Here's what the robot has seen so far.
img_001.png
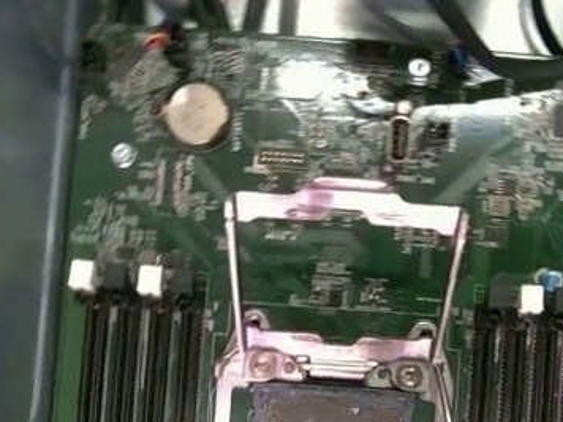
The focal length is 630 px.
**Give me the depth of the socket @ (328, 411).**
19.5cm

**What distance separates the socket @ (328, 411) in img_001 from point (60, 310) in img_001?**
9.2cm

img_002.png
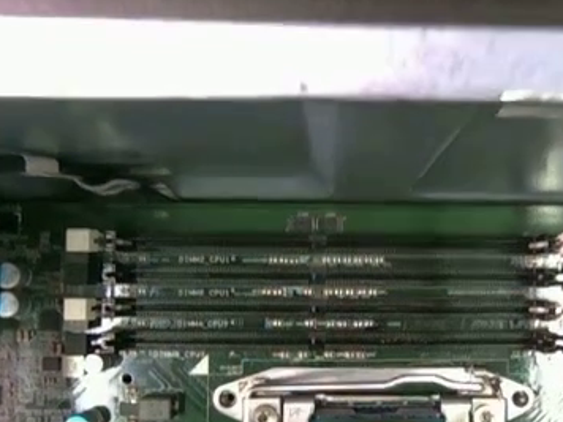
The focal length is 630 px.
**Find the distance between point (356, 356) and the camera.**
19.7cm

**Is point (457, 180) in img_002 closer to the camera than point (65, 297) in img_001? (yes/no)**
Yes

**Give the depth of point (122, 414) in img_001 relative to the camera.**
20.3cm

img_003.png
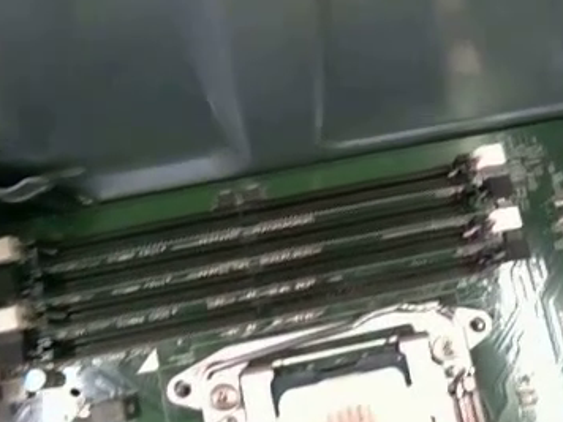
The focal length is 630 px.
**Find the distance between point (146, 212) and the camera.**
20.7cm

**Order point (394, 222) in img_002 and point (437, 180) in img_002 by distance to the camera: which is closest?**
Point (437, 180) in img_002

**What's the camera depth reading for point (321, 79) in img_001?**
21.2cm

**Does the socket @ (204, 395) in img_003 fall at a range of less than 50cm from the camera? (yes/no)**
Yes

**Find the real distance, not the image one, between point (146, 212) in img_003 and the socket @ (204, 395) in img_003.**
6.1cm

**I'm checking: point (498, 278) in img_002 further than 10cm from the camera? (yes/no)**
Yes

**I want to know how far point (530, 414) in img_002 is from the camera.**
19.1cm

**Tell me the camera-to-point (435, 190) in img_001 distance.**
20.4cm

